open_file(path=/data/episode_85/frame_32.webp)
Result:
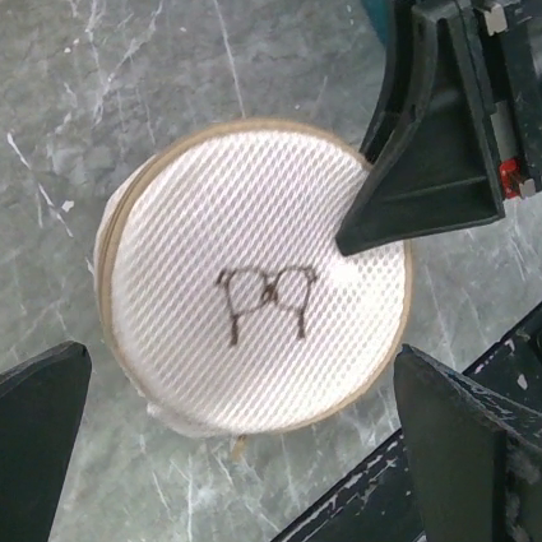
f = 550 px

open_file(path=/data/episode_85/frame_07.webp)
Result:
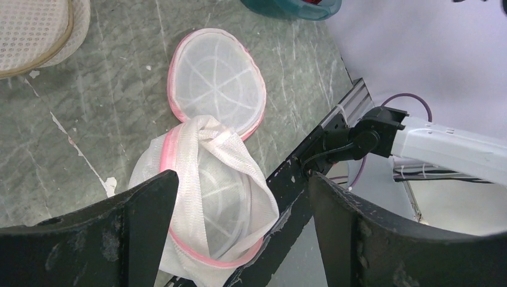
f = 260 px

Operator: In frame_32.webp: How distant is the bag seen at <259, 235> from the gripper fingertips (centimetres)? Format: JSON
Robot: {"answer_cm": 12.5}
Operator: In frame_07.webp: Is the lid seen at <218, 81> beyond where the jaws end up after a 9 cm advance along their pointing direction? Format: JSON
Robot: {"answer": true}
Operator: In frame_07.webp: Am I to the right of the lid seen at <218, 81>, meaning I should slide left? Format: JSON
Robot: {"answer": true}
